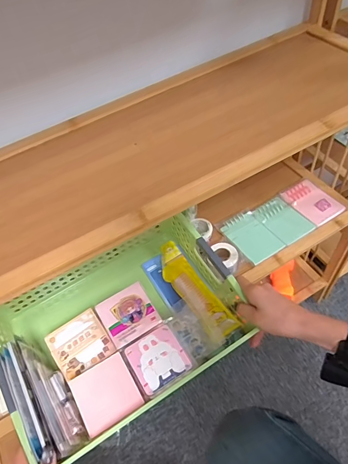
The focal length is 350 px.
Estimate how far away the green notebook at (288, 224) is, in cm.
68.1
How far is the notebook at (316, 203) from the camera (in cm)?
69.8
